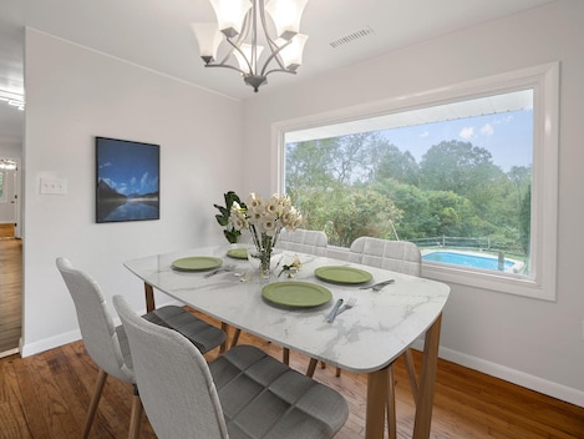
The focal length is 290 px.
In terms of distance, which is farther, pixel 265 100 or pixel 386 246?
pixel 265 100

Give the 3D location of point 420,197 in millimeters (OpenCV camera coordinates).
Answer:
(1083, -204, 2695)

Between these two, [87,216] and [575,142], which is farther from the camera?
[87,216]

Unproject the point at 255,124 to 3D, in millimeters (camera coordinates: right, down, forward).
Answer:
(-474, -1187, 3522)

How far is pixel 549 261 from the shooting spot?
6.72 ft

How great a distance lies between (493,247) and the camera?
239 centimetres

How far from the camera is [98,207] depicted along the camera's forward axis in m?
2.34

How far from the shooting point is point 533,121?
6.85 feet

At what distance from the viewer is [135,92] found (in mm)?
2530

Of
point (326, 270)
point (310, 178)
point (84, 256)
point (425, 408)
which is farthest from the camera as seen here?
point (310, 178)

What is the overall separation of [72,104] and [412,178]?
9.64 ft

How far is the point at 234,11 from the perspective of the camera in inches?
49.8

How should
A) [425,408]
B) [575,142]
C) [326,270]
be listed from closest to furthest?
1. [425,408]
2. [326,270]
3. [575,142]

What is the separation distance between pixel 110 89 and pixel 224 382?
2.53 m

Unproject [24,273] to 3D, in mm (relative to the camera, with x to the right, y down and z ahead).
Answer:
(-1981, 397, 1963)

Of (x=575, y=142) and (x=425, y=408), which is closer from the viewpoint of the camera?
(x=425, y=408)

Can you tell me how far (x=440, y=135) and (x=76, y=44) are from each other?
10.1 feet

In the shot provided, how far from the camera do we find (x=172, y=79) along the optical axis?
2827 millimetres

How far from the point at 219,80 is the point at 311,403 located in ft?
9.81

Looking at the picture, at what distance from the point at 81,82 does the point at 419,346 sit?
3.49 metres

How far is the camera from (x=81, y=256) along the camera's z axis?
2.28m

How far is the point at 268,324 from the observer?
1.00 m

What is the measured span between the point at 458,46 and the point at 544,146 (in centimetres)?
90
